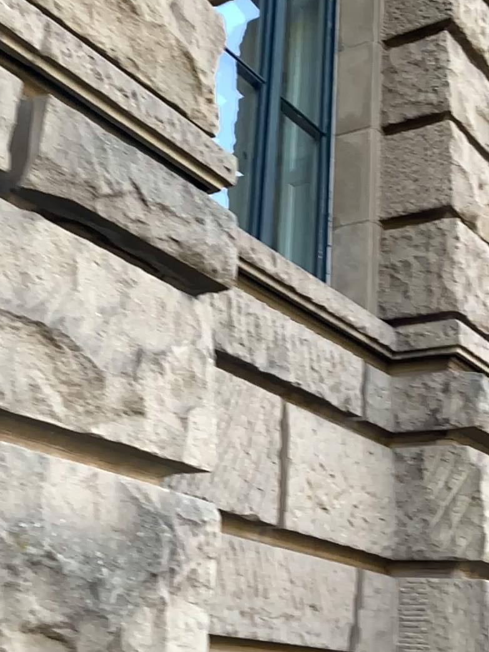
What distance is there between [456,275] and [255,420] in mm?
1483

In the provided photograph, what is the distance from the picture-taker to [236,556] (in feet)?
11.1

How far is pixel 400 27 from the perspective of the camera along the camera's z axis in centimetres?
483

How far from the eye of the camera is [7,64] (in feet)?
7.50

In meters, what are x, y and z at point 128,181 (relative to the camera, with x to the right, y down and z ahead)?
(-0.30, -0.37, 2.55)

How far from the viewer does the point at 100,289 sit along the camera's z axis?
7.93 feet

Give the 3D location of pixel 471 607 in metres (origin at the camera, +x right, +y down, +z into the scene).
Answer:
(0.85, 1.05, 3.84)

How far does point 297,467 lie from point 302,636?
580mm

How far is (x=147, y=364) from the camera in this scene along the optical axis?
2.52 metres

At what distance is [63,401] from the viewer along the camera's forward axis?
2.25 metres

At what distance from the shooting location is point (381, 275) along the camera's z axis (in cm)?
444

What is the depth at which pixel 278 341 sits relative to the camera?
3751 millimetres

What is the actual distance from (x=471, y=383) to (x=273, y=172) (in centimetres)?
126

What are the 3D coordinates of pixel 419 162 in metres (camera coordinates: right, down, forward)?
(0.82, -0.76, 4.62)

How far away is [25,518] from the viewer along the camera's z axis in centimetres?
207
